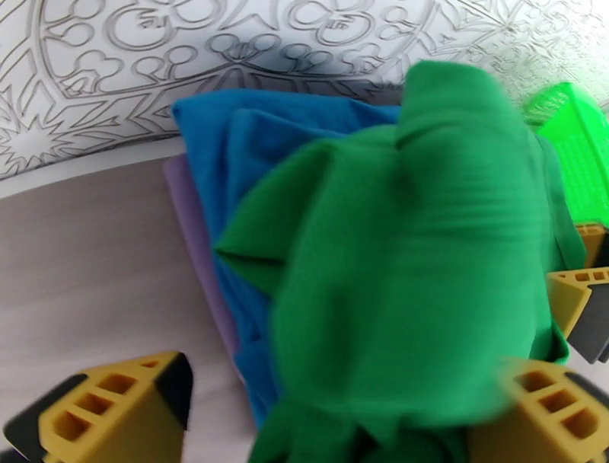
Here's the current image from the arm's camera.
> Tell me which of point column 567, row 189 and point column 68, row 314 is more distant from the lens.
point column 567, row 189
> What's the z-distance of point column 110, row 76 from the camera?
102 mm
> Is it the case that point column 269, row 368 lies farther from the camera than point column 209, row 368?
no
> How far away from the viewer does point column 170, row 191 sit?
139 mm
